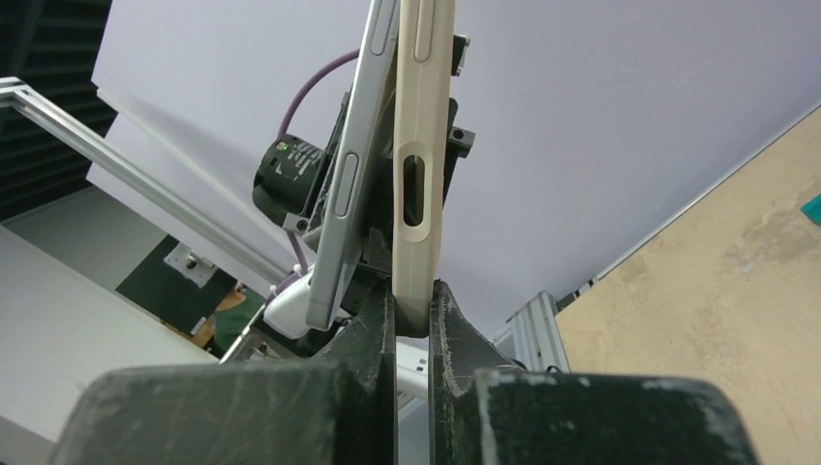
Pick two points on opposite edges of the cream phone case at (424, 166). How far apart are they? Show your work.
Actual span ≈ 1.3 cm
Edges: (393, 165), (442, 168)
Span in pixels = sqrt((442 - 393)^2 + (168 - 165)^2) = 49 px
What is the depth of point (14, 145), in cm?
250.0
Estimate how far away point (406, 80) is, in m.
0.103
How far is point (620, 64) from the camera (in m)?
0.586
